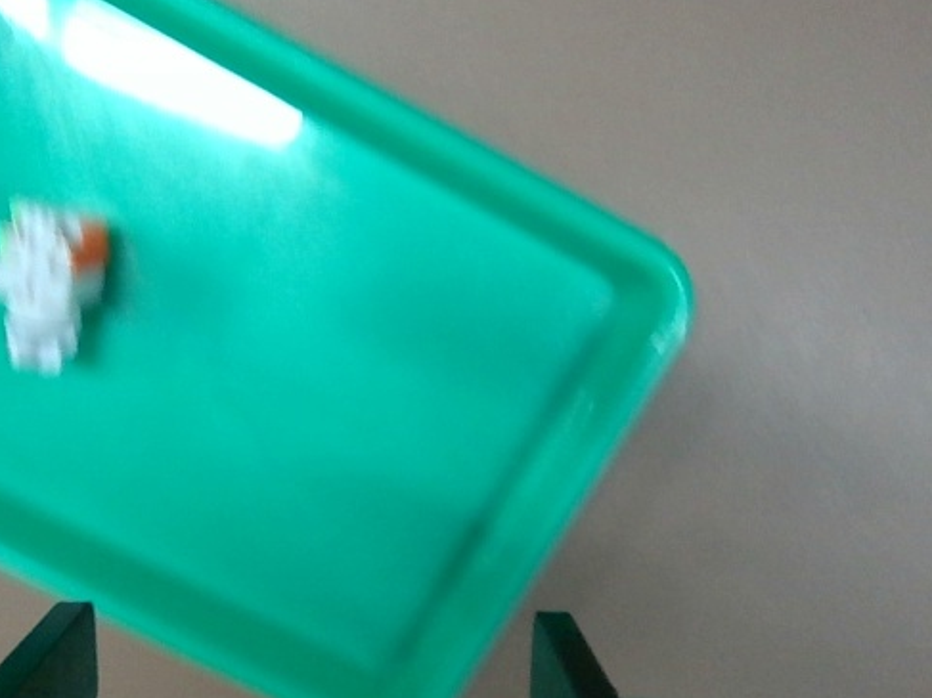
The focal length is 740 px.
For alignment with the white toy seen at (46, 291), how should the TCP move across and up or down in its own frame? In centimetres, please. 11 to the left; 8 up
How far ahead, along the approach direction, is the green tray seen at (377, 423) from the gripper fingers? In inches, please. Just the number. 7
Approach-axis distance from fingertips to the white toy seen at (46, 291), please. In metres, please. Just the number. 0.13
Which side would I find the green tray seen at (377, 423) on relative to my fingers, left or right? right
